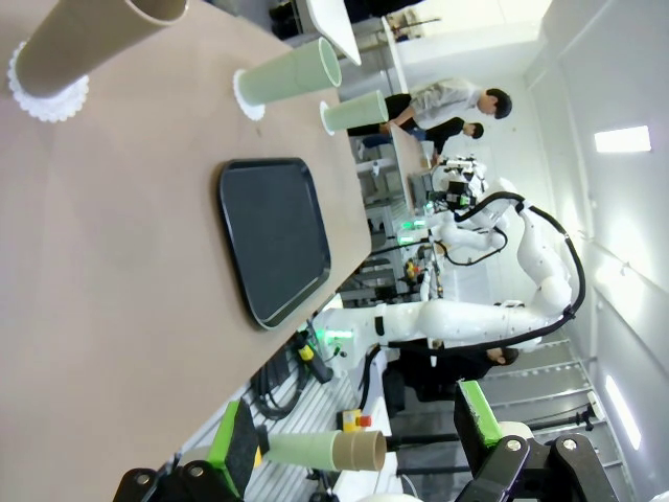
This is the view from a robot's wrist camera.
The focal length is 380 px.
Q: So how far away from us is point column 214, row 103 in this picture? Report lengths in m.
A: 0.53 m
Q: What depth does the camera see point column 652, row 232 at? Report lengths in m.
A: 2.17 m
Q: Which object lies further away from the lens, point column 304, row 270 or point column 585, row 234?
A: point column 585, row 234
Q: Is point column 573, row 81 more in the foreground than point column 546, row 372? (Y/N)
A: Y
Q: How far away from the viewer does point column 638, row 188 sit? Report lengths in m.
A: 2.31 m
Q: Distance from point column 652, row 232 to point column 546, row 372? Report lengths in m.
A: 2.20 m
